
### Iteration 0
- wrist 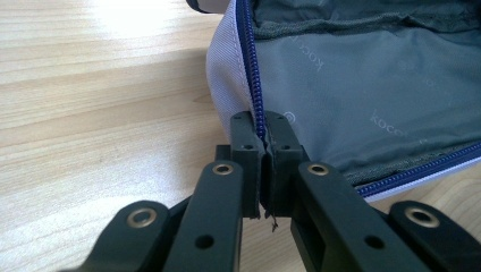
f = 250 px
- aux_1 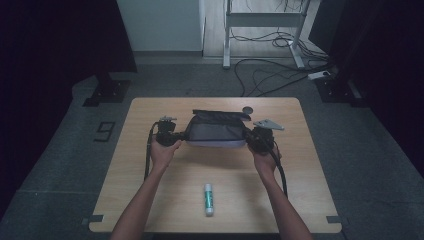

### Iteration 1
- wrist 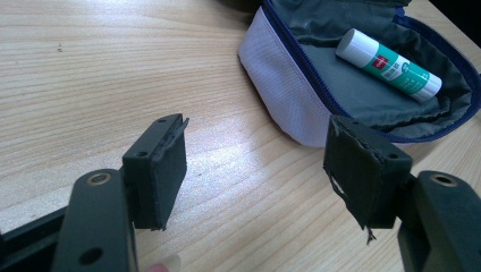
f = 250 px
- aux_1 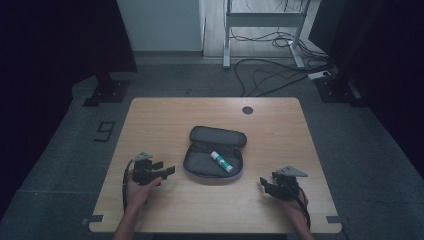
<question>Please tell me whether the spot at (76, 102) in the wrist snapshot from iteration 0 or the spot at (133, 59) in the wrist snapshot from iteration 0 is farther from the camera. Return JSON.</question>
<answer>{"estimate": "spot at (133, 59) in the wrist snapshot from iteration 0"}</answer>
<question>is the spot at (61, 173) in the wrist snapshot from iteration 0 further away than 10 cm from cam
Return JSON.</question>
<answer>{"estimate": true}</answer>
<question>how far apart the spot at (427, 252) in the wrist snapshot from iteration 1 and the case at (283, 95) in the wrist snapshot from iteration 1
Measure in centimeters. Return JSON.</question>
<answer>{"estimate_cm": 10}</answer>
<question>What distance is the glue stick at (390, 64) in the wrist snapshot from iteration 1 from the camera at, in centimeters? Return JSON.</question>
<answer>{"estimate_cm": 21}</answer>
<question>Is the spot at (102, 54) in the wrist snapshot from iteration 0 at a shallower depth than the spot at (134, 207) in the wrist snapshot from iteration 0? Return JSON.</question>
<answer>{"estimate": false}</answer>
